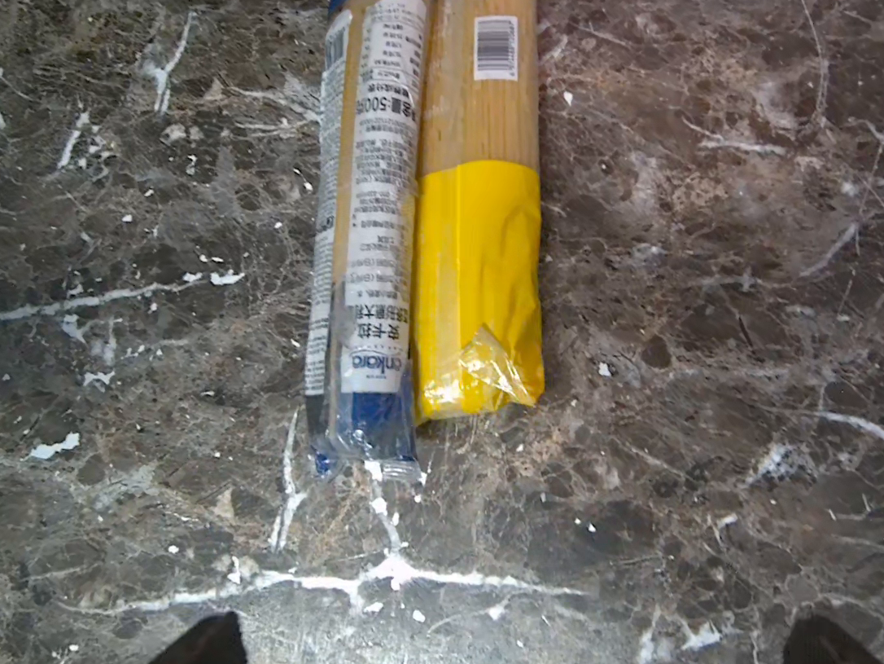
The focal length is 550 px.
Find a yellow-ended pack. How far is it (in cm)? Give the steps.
Position in the image: (476, 242)
Edge pixels: (419, 176), (538, 176)
Apparent span = 538 − 419 = 119 px
Physical span ≈ 6.6 cm
Distance from the camera = focal length × physical span ÷ apparent span = 550 × 6.6 ÷ 119 = 30.5 cm
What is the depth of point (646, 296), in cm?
31.0
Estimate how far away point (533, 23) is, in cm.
32.0
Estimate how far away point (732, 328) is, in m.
0.303
